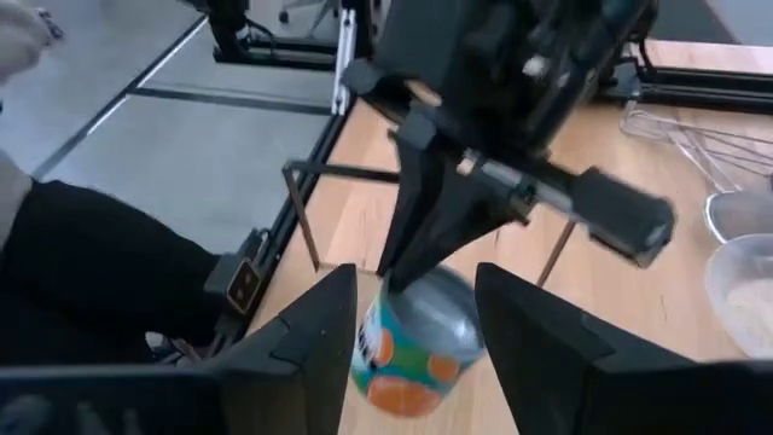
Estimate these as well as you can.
Question: Guess how far the can @ column 419, row 337 is from the lens. Tell me briefly.
Answer: Depth: 18.9 cm.

Question: Looking at the wrist camera feed, what's the up/down separation between the can @ column 419, row 337 and the gripper's pointing line? Tell me briefly.
Answer: 6.5 cm down in the wrist view.

